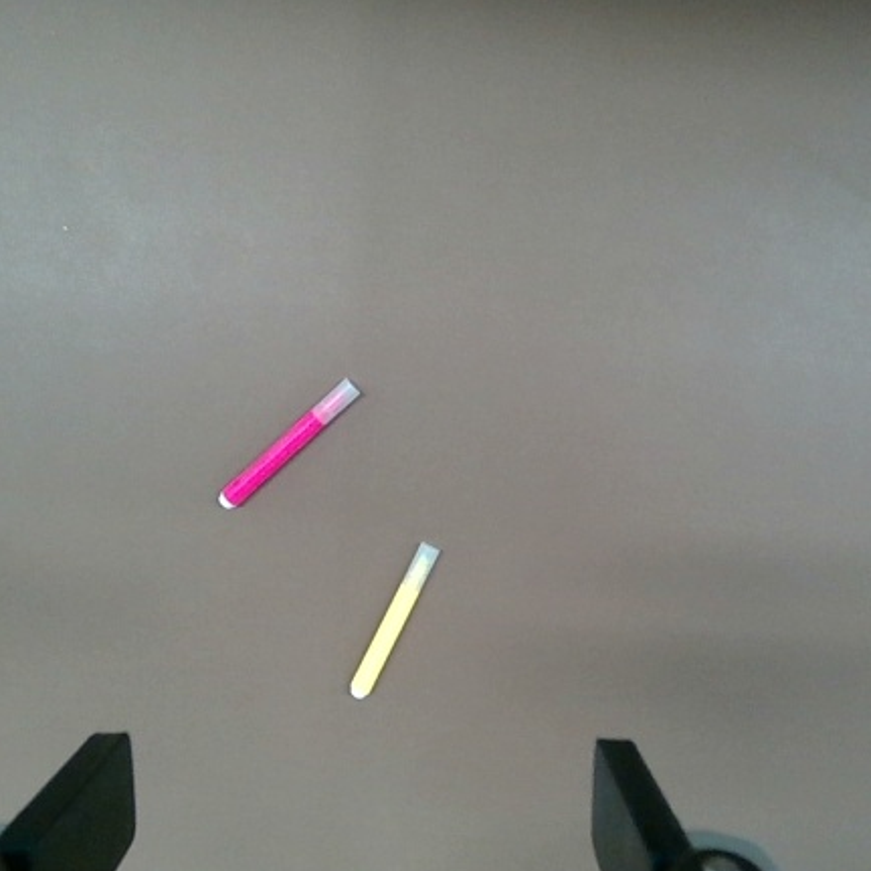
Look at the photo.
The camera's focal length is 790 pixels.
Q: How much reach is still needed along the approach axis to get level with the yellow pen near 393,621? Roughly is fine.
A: 0.43 m or so.
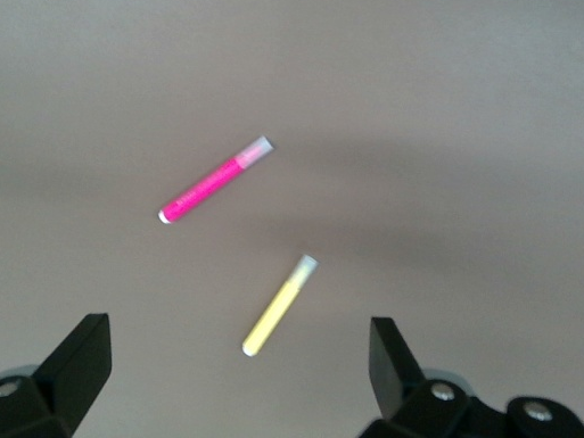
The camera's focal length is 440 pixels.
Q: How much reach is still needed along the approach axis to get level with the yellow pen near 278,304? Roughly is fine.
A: 0.30 m or so.
